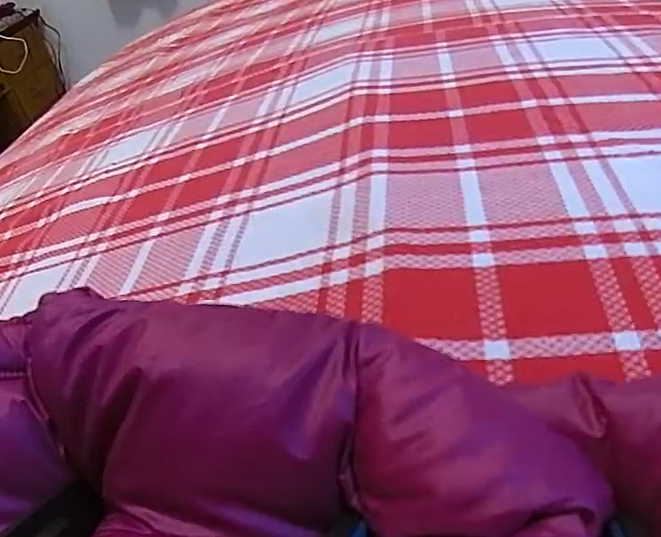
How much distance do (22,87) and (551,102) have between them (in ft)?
7.326

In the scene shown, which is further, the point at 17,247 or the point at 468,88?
the point at 17,247

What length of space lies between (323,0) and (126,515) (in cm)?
68.0

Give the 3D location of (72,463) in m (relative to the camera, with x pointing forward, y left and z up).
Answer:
(0.141, 0.071, -0.047)

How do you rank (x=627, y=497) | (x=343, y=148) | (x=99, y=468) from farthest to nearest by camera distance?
(x=343, y=148) → (x=99, y=468) → (x=627, y=497)

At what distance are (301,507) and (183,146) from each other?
1.035 feet

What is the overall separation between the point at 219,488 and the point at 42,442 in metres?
0.056

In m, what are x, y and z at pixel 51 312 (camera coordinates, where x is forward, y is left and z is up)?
(0.147, 0.076, -0.008)

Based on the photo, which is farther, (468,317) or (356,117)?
(356,117)

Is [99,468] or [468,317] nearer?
[99,468]

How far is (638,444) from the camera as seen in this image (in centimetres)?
10.1

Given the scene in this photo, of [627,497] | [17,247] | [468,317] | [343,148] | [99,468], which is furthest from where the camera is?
[17,247]

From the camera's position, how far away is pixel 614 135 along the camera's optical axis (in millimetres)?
233

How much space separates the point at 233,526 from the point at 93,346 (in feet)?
0.179

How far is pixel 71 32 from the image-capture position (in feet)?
6.938

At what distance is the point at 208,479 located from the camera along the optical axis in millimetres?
122

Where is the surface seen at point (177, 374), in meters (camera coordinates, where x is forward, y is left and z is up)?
(0.125, 0.034, -0.021)

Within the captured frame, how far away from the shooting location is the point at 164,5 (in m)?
2.032

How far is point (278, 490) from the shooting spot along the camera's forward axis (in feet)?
0.382

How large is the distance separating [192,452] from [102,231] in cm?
23.8

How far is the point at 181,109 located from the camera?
465 millimetres

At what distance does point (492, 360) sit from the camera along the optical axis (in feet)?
0.519

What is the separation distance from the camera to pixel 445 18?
1.498 feet
